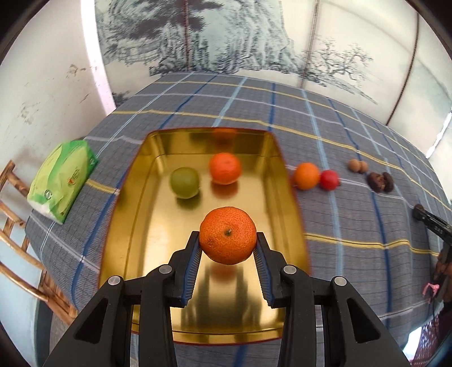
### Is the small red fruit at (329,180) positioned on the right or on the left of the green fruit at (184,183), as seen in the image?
Right

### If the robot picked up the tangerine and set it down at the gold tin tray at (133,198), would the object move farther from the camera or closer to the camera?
Farther

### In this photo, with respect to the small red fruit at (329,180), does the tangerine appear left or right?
Left

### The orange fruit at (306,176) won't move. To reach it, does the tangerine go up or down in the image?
Up

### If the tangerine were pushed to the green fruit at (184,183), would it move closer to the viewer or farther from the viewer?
Farther

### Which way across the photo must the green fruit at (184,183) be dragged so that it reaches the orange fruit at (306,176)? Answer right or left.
Right

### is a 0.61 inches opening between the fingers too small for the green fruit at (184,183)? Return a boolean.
True

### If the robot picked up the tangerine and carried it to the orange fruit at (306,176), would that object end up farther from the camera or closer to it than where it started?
Farther

